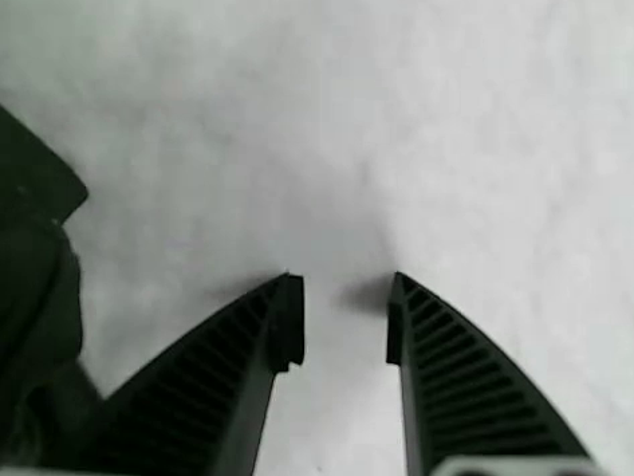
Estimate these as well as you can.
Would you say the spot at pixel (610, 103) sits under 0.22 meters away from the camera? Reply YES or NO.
YES

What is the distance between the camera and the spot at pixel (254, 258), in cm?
14.3 centimeters, roughly.

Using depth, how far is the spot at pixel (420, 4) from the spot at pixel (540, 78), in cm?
I get 3.2 centimeters.

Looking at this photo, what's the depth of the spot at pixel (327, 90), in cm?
It's 13.1 centimeters away.

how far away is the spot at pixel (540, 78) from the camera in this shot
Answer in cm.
Close to 13.4 centimeters.

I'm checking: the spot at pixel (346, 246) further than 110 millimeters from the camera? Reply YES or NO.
YES

